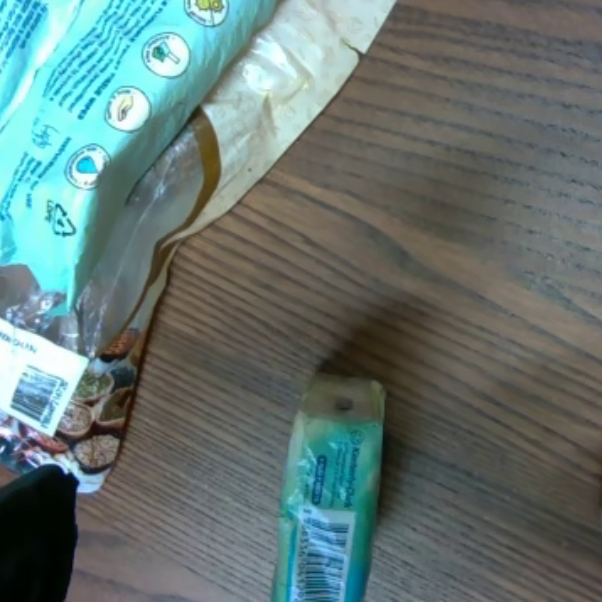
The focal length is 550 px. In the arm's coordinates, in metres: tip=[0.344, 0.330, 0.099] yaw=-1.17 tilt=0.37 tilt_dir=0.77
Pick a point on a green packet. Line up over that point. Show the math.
Green packet: pixel (338, 435)
Spot straight below the gripper: (405, 366)
Offset right in the image ~ -0.016 m
Offset up in the image ~ -0.009 m
Image right, in the arm's axes = (cos(yaw), sin(yaw)) = (cos(-1.17), sin(-1.17)) = (0.390, -0.921)
Image up, in the arm's axes = (-sin(yaw), cos(yaw)) = (0.921, 0.390)
Move = offset right * image right + offset up * image up = -0.016 * (0.390, -0.921) + (-0.009) * (0.921, 0.390) = (-0.015, 0.011) m
New position = tip + move = (0.344, 0.330) + (-0.015, 0.011) = (0.329, 0.341) m
Distance to move = sqrt((-0.015)**2 + 0.011**2) = 0.019 m
Lined up already (within 0.02 m)? 0.019 < 0.02, so yes
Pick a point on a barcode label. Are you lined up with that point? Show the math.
Barcode label: pixel (326, 535)
Spot straight below the gripper: (405, 366)
Offset right in the image ~ -0.018 m
Offset up in the image ~ -0.037 m
Image right, in the arm's axes = (cos(yaw), sin(yaw)) = (cos(-1.17), sin(-1.17)) = (0.390, -0.921)
Image up, in the arm's axes = (-sin(yaw), cos(yaw)) = (0.921, 0.390)
Move = offset right * image right + offset up * image up = -0.018 * (0.390, -0.921) + (-0.037) * (0.921, 0.390) = (-0.041, 0.002) m
New position = tip + move = (0.344, 0.330) + (-0.041, 0.002) = (0.303, 0.332) m
Distance to move = sqrt((-0.041)**2 + 0.002**2) = 0.041 m
Lined up (within 0.02 m)? 0.041 >= 0.02, so no
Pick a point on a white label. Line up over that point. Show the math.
White label: pixel (16, 368)
Spot straight below the gripper: (405, 366)
Offset right in the image ~ -0.131 m
Offset up in the image ~ 0.002 m
Image right, in the arm's axes = (cos(yaw), sin(yaw)) = (cos(-1.17), sin(-1.17)) = (0.390, -0.921)
Image up, in the arm's axes = (-sin(yaw), cos(yaw)) = (0.921, 0.390)
Move = offset right * image right + offset up * image up = -0.131 * (0.390, -0.921) + 0.002 * (0.921, 0.390) = (-0.049, 0.121) m
New position = tip + move = (0.344, 0.330) + (-0.049, 0.121) = (0.295, 0.451) m
Distance to move = sqrt((-0.049)**2 + 0.121**2) = 0.131 m
Lined up already (within 0.02 m)? 0.131 >= 0.02, so no
